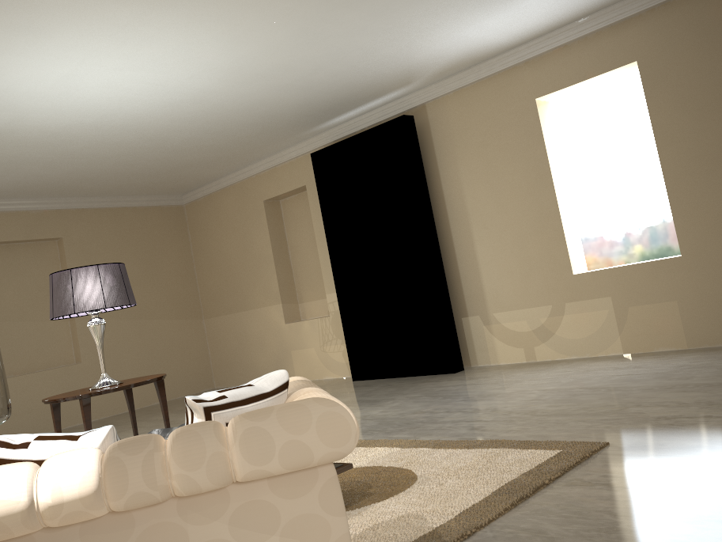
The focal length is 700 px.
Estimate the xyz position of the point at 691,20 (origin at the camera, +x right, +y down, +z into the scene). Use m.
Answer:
(2.10, -1.59, 4.38)

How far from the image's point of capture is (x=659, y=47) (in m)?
4.53

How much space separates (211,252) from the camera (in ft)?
27.0

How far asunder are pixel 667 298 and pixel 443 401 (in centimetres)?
167

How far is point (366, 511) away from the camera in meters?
2.44

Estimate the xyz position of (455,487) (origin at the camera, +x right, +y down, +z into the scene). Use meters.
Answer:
(0.33, 0.77, 2.53)

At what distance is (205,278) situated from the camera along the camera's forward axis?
8.37 m

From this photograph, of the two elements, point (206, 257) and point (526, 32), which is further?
point (206, 257)

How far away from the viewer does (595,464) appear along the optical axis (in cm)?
251

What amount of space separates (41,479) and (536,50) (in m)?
4.69

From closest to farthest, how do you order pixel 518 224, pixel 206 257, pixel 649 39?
pixel 649 39 < pixel 518 224 < pixel 206 257

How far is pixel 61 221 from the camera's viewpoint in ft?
24.3

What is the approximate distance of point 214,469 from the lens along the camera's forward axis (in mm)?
1323

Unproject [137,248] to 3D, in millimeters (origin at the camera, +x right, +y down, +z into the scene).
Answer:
(-2545, -255, 7992)

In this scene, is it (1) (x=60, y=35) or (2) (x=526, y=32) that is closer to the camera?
(1) (x=60, y=35)

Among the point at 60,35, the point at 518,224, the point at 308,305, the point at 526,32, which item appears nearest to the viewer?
the point at 60,35

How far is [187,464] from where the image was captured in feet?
4.31

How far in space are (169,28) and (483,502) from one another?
115 inches

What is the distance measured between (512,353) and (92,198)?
4865 mm

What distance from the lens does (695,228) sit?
451 cm

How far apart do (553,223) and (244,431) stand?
4233 millimetres

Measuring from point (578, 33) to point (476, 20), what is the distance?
86cm

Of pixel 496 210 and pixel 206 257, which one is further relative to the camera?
pixel 206 257
